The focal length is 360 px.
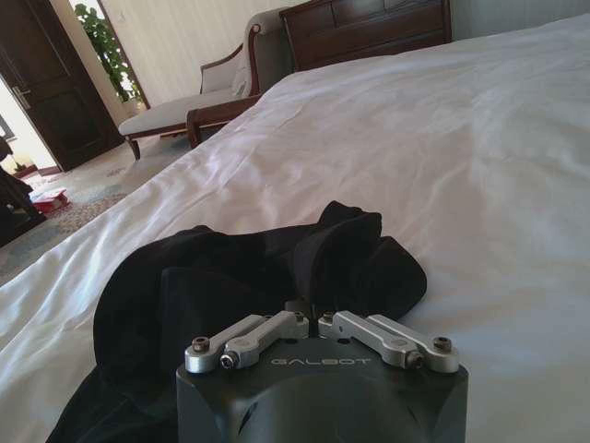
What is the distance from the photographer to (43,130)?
3957mm

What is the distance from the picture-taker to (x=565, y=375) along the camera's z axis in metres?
0.21

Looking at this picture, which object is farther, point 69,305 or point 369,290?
point 69,305

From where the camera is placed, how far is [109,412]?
0.817 feet

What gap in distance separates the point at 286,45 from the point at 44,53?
2861mm

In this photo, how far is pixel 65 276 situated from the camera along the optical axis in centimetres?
50.8

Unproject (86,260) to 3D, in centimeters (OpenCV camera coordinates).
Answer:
(-30.1, 5.3, 53.0)

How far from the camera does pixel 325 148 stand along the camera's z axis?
620 millimetres

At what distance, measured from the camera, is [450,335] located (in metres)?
0.26

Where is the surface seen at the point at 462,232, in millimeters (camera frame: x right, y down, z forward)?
(164, 7, 341)

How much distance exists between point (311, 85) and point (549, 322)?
3.225 feet

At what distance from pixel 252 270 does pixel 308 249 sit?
0.285 feet

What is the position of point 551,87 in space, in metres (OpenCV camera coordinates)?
(0.381, -0.200, 0.519)

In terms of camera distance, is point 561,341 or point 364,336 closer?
point 364,336

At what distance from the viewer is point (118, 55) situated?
4.50 m

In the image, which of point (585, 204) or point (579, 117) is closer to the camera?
point (585, 204)

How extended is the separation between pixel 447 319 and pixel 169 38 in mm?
4055

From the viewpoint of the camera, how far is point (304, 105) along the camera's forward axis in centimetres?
89.4

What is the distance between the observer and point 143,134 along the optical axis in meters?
3.46

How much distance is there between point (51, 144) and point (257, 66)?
2796mm

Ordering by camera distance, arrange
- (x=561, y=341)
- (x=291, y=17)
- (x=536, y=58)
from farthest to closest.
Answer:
(x=291, y=17) → (x=536, y=58) → (x=561, y=341)

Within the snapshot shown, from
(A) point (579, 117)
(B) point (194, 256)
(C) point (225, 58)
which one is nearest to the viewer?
(B) point (194, 256)

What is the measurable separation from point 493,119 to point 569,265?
293 millimetres
